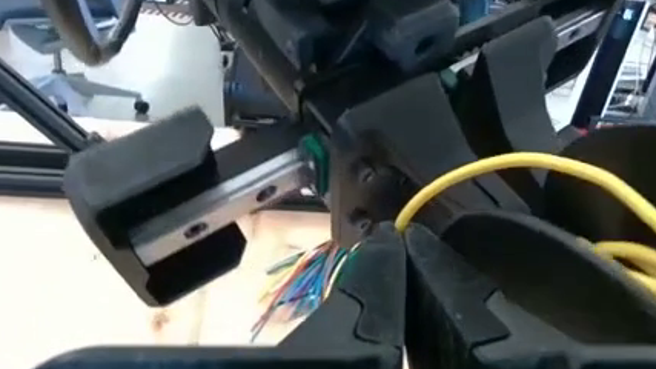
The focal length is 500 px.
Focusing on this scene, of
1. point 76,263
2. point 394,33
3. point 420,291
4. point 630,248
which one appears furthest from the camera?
point 76,263

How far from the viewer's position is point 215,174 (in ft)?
0.419

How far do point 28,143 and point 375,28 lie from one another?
0.500 m

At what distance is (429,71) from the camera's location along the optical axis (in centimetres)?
13.4

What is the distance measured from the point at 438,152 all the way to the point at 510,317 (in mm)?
62

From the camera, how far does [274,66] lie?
0.147 meters

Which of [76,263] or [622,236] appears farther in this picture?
[76,263]

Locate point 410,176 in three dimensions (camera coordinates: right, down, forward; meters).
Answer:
(0.020, -0.002, 0.119)

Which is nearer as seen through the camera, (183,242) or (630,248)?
(630,248)

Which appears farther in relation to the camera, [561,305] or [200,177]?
[200,177]

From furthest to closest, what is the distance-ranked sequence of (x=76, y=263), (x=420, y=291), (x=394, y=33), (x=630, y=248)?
(x=76, y=263) → (x=394, y=33) → (x=630, y=248) → (x=420, y=291)

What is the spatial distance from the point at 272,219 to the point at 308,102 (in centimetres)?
37.0

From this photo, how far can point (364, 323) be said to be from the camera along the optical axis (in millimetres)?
63

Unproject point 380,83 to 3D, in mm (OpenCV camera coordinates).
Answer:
(14, -26, 128)

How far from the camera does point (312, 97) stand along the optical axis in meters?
0.128

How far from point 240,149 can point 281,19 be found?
0.120 feet

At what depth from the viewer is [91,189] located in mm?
106

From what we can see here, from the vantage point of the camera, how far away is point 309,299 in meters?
0.391

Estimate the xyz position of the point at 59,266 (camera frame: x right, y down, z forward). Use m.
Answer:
(-0.210, 0.064, 0.402)

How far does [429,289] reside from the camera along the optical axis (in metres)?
0.076

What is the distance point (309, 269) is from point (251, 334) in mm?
76

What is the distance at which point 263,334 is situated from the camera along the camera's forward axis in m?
0.365

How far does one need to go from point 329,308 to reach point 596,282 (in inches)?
1.99
